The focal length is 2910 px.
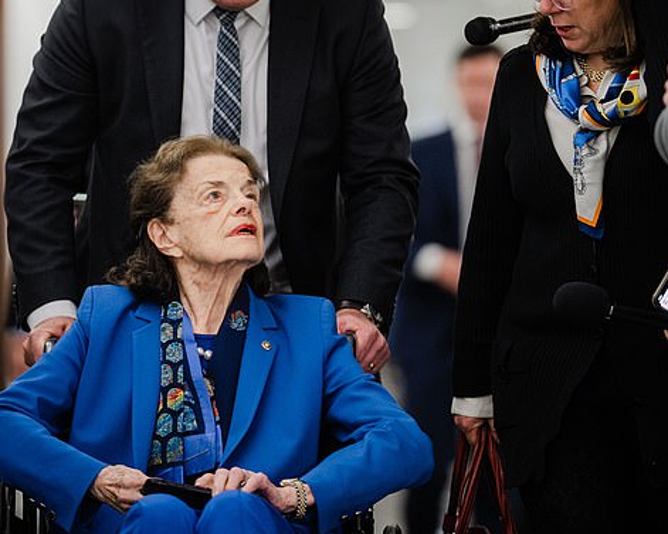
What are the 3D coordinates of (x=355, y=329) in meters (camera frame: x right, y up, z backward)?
(0.04, -0.12, -5.69)

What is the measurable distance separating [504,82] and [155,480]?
3.55ft

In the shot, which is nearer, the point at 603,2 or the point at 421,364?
the point at 603,2

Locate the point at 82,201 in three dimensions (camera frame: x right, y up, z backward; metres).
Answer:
(-0.57, 0.15, -6.54)

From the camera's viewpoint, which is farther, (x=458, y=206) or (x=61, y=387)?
(x=458, y=206)

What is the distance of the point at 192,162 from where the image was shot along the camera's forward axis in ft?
18.7

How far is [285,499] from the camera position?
16.5 feet

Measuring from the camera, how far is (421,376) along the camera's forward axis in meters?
10.0

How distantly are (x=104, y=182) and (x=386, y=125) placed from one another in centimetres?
61

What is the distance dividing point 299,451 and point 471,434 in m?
0.44

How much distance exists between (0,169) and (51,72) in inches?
234

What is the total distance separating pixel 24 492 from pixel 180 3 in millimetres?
1316

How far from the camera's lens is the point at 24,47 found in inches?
469

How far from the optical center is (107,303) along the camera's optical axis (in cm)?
555

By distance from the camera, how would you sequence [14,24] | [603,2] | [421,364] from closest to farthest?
1. [603,2]
2. [421,364]
3. [14,24]

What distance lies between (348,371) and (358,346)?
151 millimetres

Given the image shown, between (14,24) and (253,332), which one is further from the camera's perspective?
(14,24)

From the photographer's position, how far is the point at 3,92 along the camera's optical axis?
12.0 metres

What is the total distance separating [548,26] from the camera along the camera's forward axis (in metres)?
5.46

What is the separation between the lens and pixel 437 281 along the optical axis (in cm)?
1010

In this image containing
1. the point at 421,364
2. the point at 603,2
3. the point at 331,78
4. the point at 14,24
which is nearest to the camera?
the point at 603,2

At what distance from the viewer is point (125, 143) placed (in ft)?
19.9

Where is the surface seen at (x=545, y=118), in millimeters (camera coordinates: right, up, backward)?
(390, 275, -5375)
